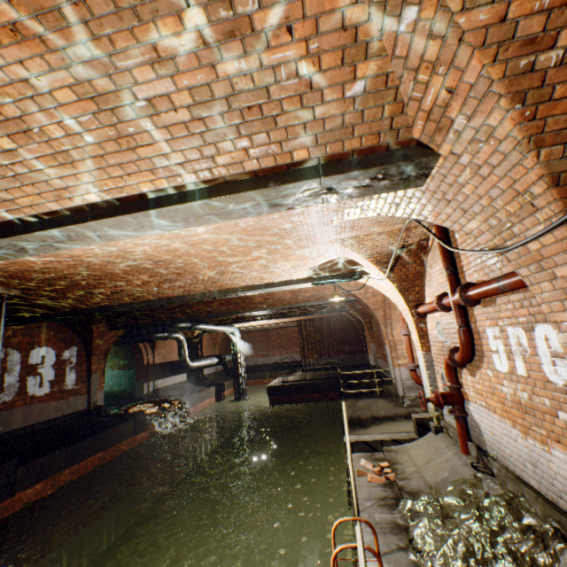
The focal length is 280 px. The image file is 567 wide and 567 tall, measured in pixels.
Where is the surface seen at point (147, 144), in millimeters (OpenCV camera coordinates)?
(-1157, -1180, 2412)

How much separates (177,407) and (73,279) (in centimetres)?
1265

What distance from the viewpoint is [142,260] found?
5926 millimetres

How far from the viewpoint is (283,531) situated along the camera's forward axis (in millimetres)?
12570

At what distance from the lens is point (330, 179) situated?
273cm

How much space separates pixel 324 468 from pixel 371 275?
14.9 m

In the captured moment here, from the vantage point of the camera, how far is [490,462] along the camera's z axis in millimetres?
4430

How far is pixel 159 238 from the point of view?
4.55 metres

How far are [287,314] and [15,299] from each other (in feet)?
41.0

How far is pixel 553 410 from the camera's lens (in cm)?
307

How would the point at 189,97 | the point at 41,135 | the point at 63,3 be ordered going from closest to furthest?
the point at 63,3
the point at 189,97
the point at 41,135

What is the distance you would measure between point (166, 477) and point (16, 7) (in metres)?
19.1

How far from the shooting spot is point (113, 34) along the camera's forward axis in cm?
170

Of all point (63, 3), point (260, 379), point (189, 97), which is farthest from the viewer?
point (260, 379)

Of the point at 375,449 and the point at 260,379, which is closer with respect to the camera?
the point at 375,449

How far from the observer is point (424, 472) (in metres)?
5.32

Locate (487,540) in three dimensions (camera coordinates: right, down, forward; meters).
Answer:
(2.33, 2.93, 3.23)

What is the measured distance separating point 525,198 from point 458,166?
0.58 m

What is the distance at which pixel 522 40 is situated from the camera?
5.37 ft

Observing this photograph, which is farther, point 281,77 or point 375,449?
point 375,449

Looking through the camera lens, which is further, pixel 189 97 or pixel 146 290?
pixel 146 290

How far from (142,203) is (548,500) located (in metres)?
5.69

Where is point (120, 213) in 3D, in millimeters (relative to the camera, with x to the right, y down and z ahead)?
(-1740, -750, 3018)
